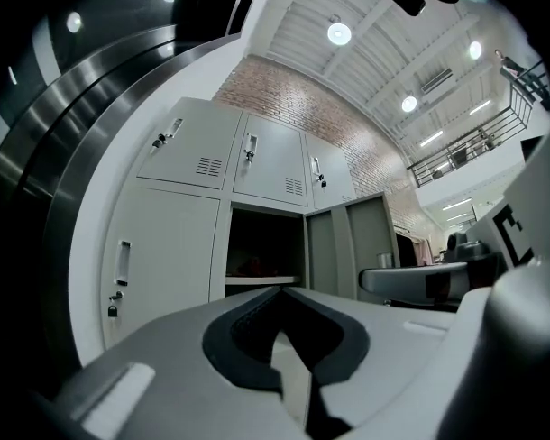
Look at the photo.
Of the spot at pixel (291, 113) and the spot at pixel (334, 221), the lower depth value goes to the spot at pixel (334, 221).
The spot at pixel (303, 186) and the spot at pixel (334, 221) are 19.0 cm apart.
The distance from the camera to the spot at pixel (205, 210) comes out to 33.3 cm.
As far as I can tell, the spot at pixel (303, 186) is 49.8 cm from the camera.
From where the picture was taken, the spot at pixel (389, 287) is about 9.5 cm away.
Looking through the camera, the spot at pixel (334, 185) is about 58.4 cm away.
In camera coordinates, the spot at pixel (295, 201) has a depth of 46.0 cm.
